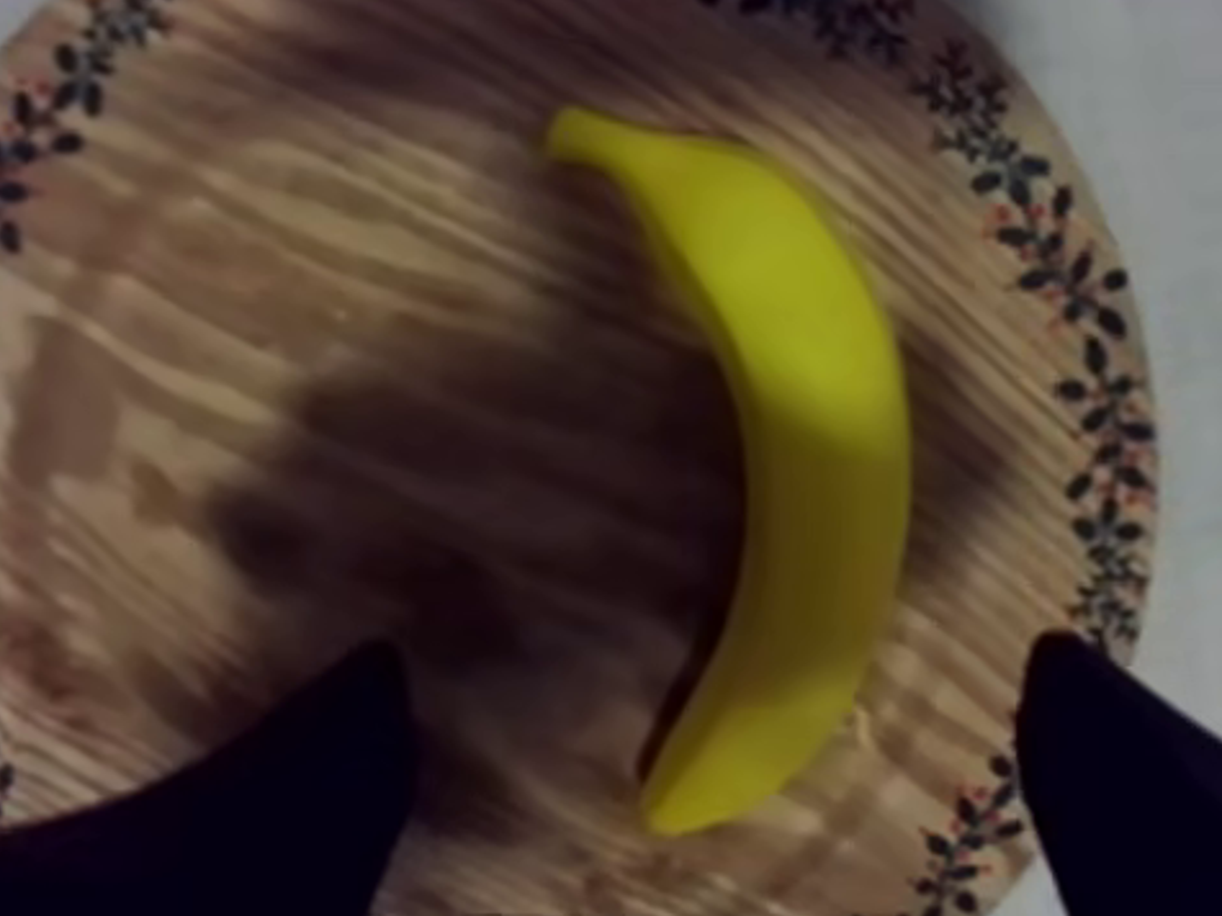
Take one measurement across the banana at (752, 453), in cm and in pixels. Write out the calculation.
Real span ≈ 12.2 cm
Edge pixels: (707, 137), (798, 773)
Span in pixels = sqrt((798 - 707)^2 + (773 - 137)^2) = 642 px
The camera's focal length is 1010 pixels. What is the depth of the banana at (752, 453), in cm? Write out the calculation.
Depth = focal length * real span / span in pixels = 1010 * 12.2 / 642 = 19.2 cm
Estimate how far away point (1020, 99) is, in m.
0.200
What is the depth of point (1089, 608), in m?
0.221
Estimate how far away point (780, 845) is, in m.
0.217
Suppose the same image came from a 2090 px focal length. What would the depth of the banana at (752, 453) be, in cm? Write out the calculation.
Depth = focal length * real span / span in pixels = 2090 * 12.2 / 642 = 39.7 cm
